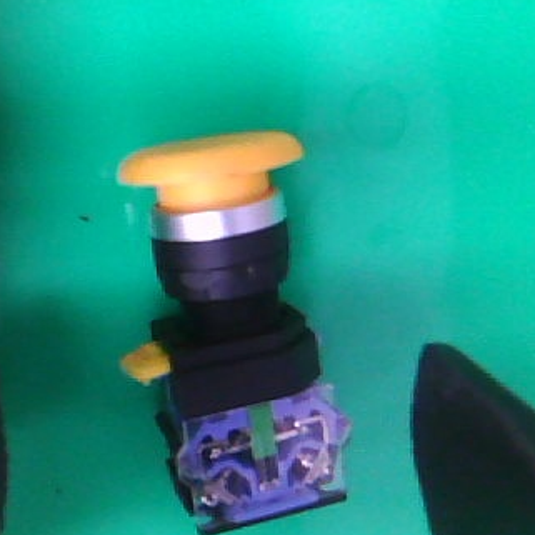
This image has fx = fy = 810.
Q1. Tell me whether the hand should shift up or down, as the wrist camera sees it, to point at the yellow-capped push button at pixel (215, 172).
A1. up

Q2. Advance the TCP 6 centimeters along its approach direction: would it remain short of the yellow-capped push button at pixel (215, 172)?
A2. no

